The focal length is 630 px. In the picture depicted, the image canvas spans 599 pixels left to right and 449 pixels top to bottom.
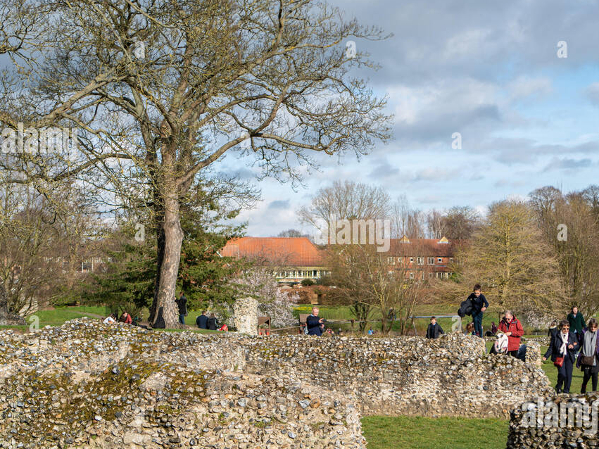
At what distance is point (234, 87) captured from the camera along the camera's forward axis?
912 inches

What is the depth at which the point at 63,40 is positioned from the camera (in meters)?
18.6

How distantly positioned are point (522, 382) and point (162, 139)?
14.8m

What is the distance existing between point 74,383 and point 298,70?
55.6ft

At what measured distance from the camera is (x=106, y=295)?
32474 mm

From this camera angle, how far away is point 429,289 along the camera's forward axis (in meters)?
40.2

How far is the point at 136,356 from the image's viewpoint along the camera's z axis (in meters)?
11.7

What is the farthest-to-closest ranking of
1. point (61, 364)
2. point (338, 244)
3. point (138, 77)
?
1. point (338, 244)
2. point (138, 77)
3. point (61, 364)

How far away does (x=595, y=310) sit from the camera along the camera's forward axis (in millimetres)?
44697

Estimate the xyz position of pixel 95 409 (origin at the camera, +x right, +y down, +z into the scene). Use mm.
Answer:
(-2890, 2641, 9132)

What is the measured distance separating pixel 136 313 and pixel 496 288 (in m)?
23.8

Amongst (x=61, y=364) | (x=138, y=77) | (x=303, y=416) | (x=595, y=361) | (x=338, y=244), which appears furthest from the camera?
(x=338, y=244)

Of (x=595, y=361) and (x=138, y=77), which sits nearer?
(x=595, y=361)

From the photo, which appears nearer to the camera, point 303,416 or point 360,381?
point 303,416

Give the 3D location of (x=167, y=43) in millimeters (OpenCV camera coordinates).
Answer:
(-4155, -5748, 21093)

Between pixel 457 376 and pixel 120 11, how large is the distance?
50.4 ft

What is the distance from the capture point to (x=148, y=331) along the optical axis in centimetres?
1656

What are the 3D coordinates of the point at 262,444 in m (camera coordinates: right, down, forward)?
(-0.52, 3.09, 8.82)

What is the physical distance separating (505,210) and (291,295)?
74.6ft

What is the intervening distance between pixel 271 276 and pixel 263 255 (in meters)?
8.86

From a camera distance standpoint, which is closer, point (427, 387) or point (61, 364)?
point (61, 364)

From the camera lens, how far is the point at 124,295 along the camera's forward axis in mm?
31125

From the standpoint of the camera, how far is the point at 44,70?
67.4 ft
